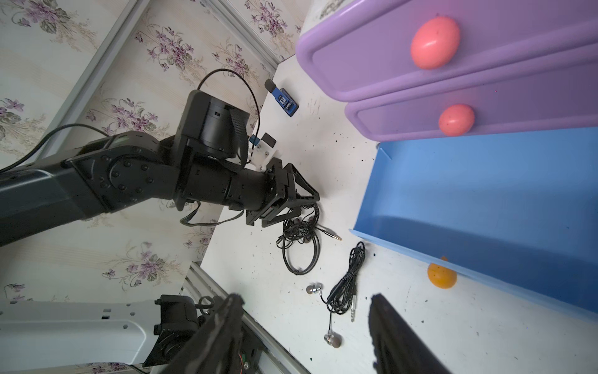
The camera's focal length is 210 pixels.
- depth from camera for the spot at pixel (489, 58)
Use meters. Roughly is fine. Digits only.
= 0.12
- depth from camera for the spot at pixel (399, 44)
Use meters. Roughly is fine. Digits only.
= 0.13
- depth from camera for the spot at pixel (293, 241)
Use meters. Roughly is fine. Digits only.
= 0.40
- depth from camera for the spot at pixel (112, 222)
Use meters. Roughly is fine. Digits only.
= 0.53
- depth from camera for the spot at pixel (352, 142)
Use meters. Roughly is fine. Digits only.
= 0.39
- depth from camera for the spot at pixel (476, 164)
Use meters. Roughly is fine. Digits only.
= 0.25
